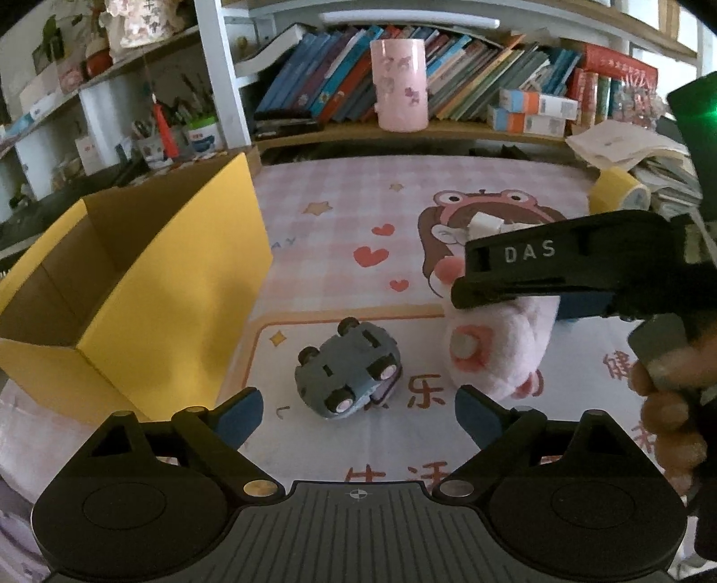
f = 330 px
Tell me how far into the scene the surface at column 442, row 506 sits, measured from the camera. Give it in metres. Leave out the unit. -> 0.05
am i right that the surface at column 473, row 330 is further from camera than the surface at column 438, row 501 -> yes
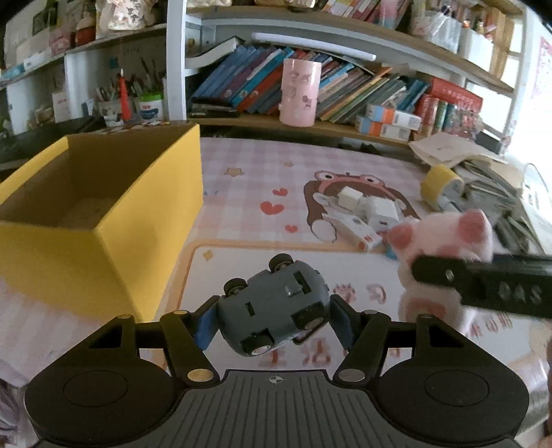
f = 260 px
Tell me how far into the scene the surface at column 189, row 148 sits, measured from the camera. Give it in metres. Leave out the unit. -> 0.26
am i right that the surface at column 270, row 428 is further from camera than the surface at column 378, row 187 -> no
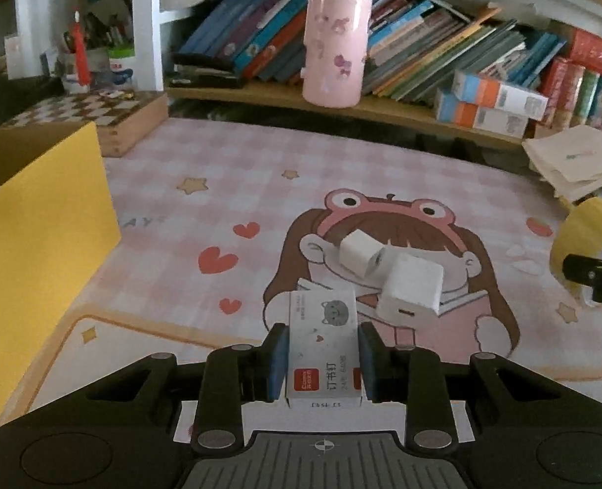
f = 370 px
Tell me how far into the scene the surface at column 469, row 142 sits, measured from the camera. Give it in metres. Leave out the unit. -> 0.57
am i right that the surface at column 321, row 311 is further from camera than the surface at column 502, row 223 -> no
